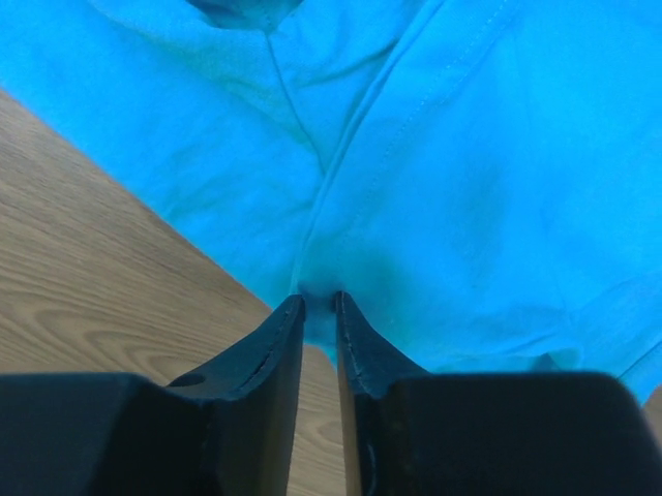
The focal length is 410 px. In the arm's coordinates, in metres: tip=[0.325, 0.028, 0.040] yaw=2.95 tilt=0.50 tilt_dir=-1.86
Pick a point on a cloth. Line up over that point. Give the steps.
Cloth: pixel (447, 160)
Spot straight below the gripper: (318, 293)
Error right in the image ≈ 0.045 m
Error up in the image ≈ 0.050 m
Image right, in the arm's axes = (cos(yaw), sin(yaw)) = (cos(2.95), sin(2.95)) = (-0.982, 0.190)
Image up, in the arm's axes = (-sin(yaw), cos(yaw)) = (-0.190, -0.982)
Move = error right × image right + error up × image up = 0.045 × (-0.982, 0.190) + 0.050 × (-0.190, -0.982) = (-0.054, -0.041) m
New position = tip + move = (0.325, 0.028) + (-0.054, -0.041) = (0.271, -0.013) m
Distance to move = √((-0.054)² + (-0.041)²) = 0.068 m
Lined up before the move (within 0.02 m)? 0.068 ≥ 0.02, so no
